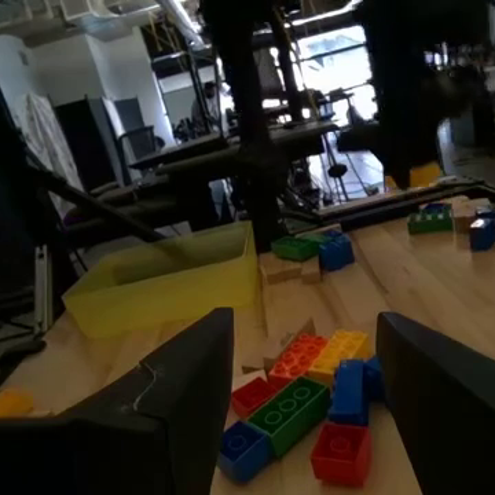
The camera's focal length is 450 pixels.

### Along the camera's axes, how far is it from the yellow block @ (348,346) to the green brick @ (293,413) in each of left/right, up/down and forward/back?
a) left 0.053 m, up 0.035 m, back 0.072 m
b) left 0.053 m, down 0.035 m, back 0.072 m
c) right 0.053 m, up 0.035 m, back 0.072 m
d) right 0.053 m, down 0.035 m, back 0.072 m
b

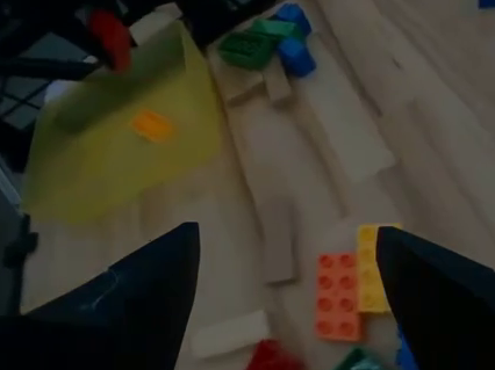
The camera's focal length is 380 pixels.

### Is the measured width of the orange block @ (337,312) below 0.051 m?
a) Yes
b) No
a

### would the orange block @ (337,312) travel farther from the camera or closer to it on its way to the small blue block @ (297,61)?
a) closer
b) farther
b

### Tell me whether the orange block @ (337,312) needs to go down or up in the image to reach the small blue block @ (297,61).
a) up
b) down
a

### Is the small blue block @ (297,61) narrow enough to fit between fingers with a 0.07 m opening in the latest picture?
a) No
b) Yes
b

